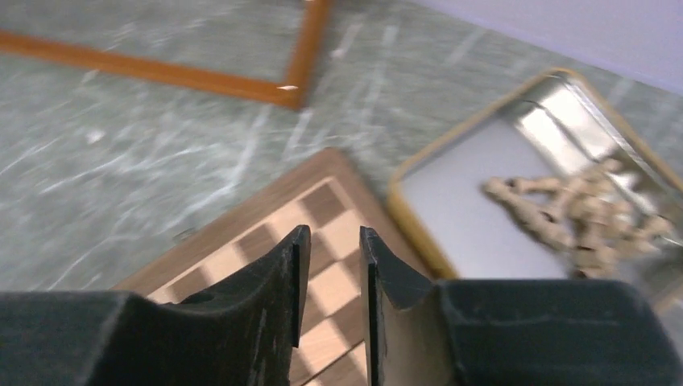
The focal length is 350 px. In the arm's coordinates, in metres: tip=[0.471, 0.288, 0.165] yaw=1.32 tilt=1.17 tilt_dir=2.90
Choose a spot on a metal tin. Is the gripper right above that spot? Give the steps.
Metal tin: pixel (475, 201)
Spot straight below the gripper: (344, 264)
Offset right in the image ≈ 0.115 m
Offset up in the image ≈ 0.057 m
Image right, in the arm's axes = (cos(yaw), sin(yaw)) = (cos(1.32), sin(1.32)) = (0.248, 0.969)
Image up, in the arm's axes = (-sin(yaw), cos(yaw)) = (-0.969, 0.248)
Move = offset right × image right + offset up × image up = 0.115 × (0.248, 0.969) + 0.057 × (-0.969, 0.248) = (-0.027, 0.126) m
Target = tip + move = (0.471, 0.288) + (-0.027, 0.126) = (0.444, 0.414) m
Distance to move = √((-0.027)² + 0.126²) = 0.129 m
Lined up (within 0.02 m)? 0.129 ≥ 0.02, so no
